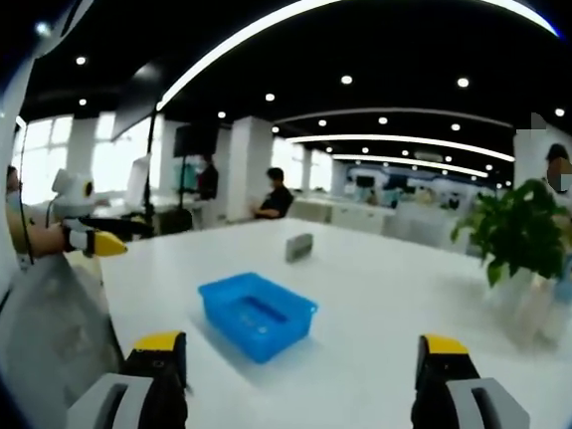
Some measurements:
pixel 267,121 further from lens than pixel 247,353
Yep
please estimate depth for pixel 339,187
5.549 metres
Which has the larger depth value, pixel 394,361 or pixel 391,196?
Pixel 391,196
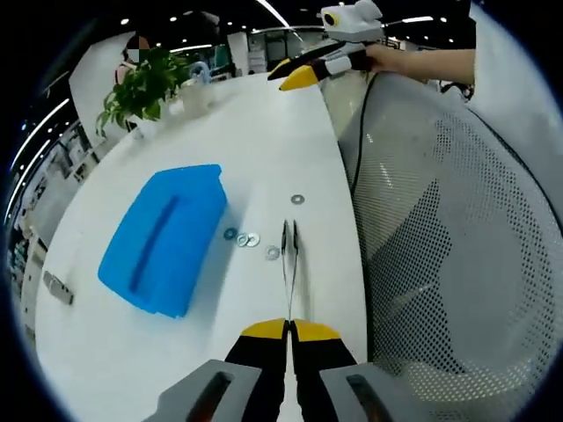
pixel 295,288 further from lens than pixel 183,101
Nope
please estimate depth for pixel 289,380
0.114 metres
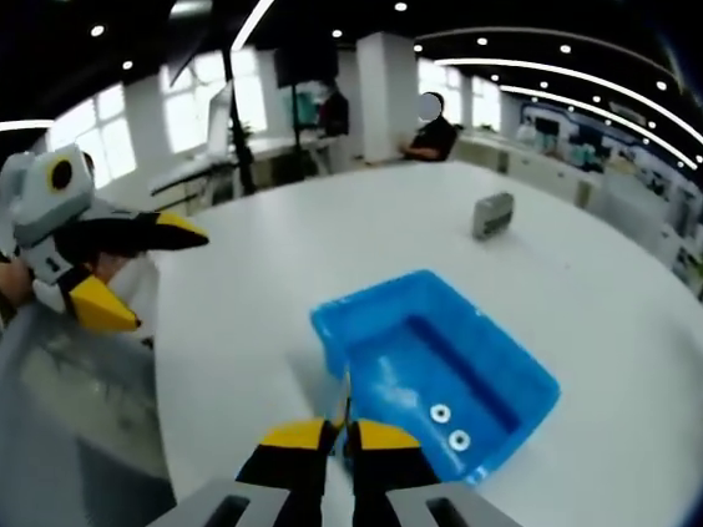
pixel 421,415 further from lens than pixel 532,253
Nope
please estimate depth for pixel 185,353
0.227 metres
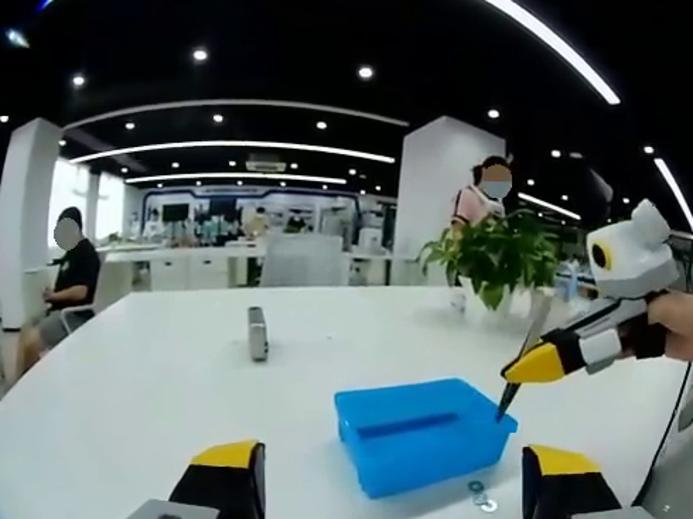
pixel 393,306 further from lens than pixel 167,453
Yep
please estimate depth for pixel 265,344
0.491 metres
